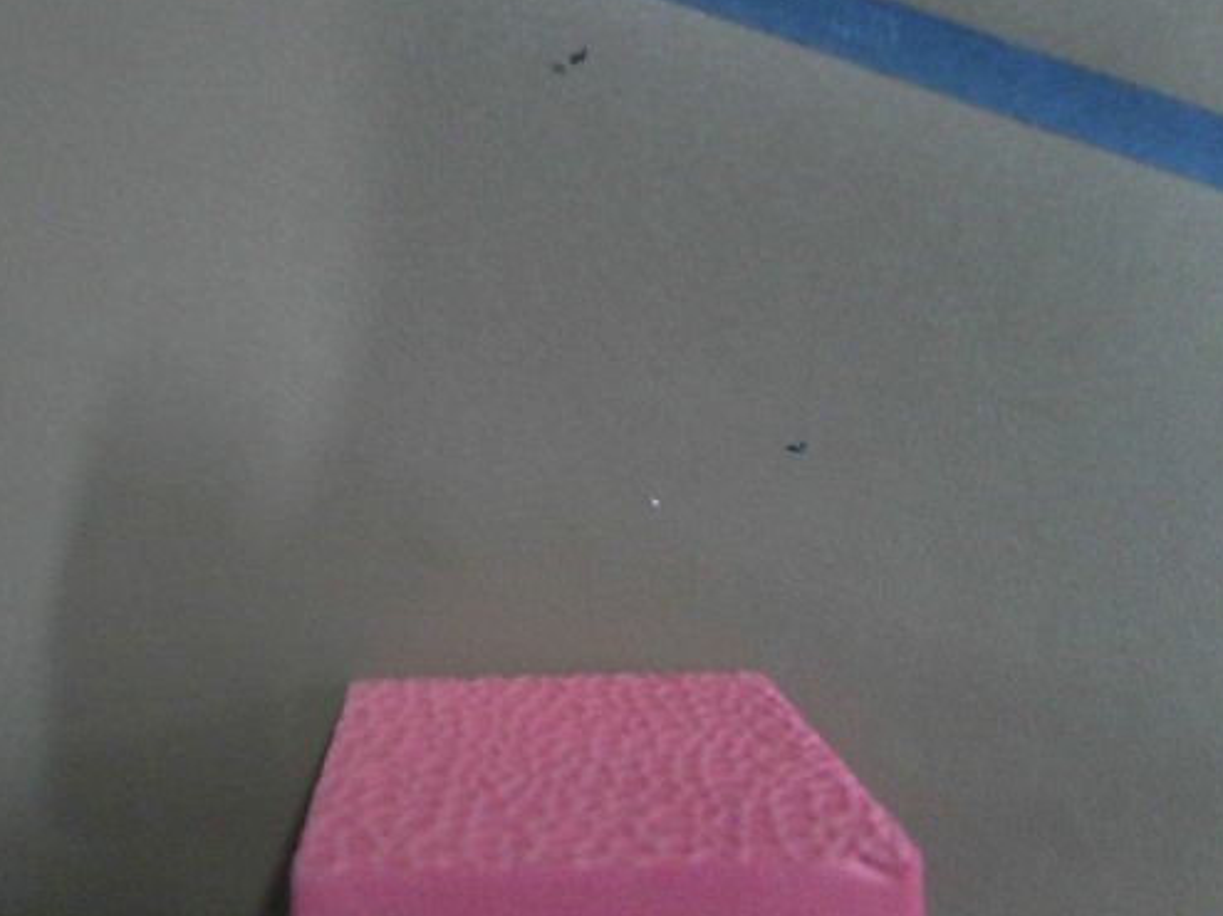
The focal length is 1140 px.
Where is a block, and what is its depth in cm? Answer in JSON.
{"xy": [630, 842], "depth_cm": 11.3}
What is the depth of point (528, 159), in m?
0.164
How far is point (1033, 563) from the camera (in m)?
0.169
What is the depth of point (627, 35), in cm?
16.3
